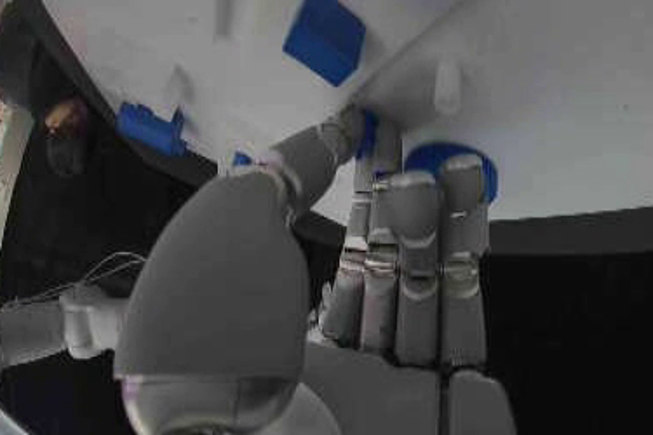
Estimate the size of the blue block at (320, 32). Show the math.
True size ≈ 1.9 cm
Opposite edges: (296, 16), (358, 59)
Apparent size = sqrt((358 - 296)^2 + (59 - 16)^2) = 75 px
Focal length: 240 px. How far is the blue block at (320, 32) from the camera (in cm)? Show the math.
Distance from the camera = focal length * true size / apparent size = 240 * 1.9 / 75 = 6.1 cm
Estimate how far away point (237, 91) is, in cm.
12.9
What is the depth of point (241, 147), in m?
0.203
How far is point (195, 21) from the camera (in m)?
0.085
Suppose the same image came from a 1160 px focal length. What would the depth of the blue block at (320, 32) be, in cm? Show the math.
Distance from the camera = focal length * true size / apparent size = 1160 * 1.9 / 75 = 29.4 cm
